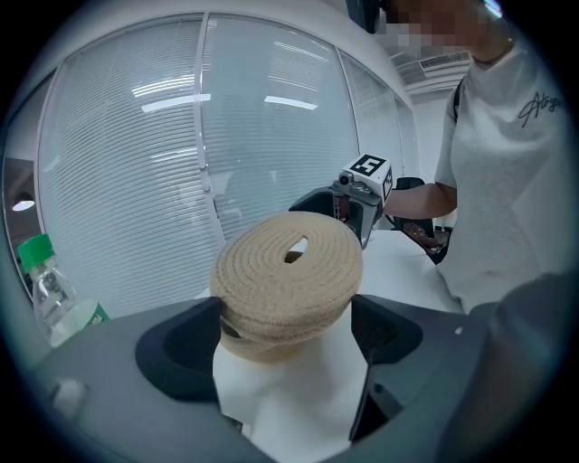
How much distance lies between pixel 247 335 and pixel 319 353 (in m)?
0.145

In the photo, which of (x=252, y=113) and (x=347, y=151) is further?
(x=347, y=151)

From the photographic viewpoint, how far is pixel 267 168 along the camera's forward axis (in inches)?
25.80

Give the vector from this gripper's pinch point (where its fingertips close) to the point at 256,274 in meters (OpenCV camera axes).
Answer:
(-0.037, -0.016, 0.005)

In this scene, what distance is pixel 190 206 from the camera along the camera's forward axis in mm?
521

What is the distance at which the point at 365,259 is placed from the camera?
38.2 centimetres

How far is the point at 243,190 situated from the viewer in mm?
623

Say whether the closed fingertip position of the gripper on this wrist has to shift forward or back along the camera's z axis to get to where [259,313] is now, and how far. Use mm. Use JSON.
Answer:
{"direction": "back", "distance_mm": 18}

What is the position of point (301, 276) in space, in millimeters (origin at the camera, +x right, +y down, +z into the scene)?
(9, 37, 109)

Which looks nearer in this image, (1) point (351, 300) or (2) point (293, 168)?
(1) point (351, 300)

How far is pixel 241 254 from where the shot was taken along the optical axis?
0.129m

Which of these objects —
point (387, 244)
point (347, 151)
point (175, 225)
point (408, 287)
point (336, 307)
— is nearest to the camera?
point (336, 307)

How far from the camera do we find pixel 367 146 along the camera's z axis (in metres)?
1.011

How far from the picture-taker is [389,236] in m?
0.506

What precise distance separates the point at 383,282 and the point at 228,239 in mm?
640

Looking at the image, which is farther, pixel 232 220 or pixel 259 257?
pixel 232 220

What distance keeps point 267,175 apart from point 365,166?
0.534 meters

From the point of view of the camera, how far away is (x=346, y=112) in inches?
32.09

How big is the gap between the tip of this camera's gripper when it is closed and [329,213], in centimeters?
22.8

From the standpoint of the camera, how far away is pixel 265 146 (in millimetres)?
620

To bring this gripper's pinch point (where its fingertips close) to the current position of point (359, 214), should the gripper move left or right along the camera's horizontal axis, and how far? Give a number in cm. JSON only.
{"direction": "right", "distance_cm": 10.6}

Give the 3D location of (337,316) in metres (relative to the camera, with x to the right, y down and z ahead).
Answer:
(0.039, 0.070, 0.098)

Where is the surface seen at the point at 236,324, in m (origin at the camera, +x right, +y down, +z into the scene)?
(-0.043, 0.075, 0.093)

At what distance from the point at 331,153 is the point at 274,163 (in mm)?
433

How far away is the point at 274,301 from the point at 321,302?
3.6 centimetres

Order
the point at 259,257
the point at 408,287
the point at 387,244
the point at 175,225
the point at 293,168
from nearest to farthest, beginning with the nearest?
the point at 259,257 → the point at 408,287 → the point at 387,244 → the point at 175,225 → the point at 293,168

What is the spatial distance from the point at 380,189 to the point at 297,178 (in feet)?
1.989
